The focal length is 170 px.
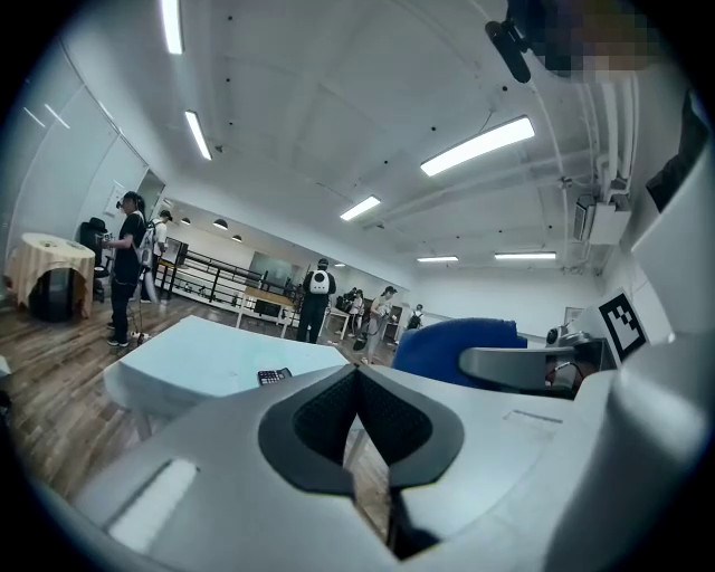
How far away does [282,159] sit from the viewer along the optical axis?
9.993 feet

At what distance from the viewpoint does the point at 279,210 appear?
152.99 inches

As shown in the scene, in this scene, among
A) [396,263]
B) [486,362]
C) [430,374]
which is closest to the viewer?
[486,362]

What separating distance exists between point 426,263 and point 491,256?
235.5 cm

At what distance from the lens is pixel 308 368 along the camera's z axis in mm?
891

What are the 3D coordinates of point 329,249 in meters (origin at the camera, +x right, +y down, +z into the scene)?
(-0.724, -0.897, 4.652)

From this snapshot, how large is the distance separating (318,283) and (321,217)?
2.25 metres

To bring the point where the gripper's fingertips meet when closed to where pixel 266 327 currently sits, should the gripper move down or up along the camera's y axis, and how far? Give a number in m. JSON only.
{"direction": "down", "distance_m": 0.967}

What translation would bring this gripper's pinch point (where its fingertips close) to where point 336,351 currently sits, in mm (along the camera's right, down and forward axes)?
(-159, 532, 1238)

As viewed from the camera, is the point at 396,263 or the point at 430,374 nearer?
the point at 430,374

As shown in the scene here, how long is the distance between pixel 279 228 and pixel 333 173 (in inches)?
73.36

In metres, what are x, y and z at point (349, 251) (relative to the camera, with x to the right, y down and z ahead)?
(-0.171, -0.885, 4.966)

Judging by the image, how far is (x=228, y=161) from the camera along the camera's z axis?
303.9cm

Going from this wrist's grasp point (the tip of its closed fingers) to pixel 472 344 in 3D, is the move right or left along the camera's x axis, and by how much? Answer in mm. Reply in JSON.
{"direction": "right", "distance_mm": 101}

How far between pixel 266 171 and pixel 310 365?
15.080ft

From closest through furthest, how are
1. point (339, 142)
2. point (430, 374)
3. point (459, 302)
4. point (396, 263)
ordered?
point (430, 374) < point (339, 142) < point (459, 302) < point (396, 263)

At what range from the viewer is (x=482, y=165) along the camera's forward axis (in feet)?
6.09

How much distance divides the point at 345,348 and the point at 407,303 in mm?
3399

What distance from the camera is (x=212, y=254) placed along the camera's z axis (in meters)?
5.80

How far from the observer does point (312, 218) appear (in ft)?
14.18

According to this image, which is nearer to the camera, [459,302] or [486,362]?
[486,362]

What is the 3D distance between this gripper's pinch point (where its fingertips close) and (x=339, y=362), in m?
1.14

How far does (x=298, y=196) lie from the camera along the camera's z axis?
4053 millimetres

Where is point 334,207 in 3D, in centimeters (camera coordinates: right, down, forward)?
(-56.8, -209.3, 449.9)

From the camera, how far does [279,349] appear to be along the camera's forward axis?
1.01 m

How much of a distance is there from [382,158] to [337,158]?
87.4 cm
